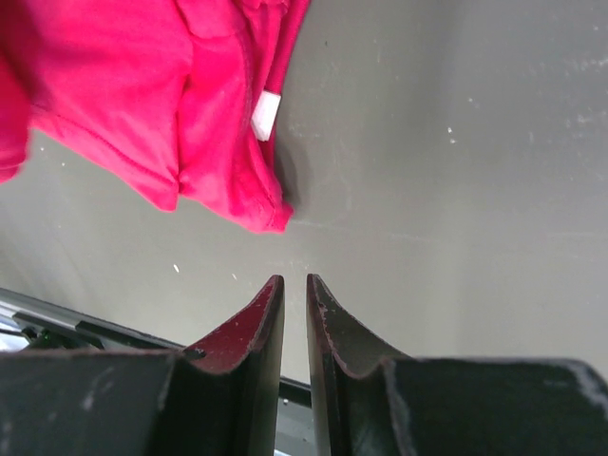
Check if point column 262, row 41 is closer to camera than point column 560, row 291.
Yes
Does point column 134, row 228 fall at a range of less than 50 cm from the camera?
Yes
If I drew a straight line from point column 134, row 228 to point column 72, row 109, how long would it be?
About 12 cm
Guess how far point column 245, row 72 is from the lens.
About 16 cm
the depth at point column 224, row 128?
About 18 cm
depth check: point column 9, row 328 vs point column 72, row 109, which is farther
Point column 9, row 328
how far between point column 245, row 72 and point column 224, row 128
About 3 cm
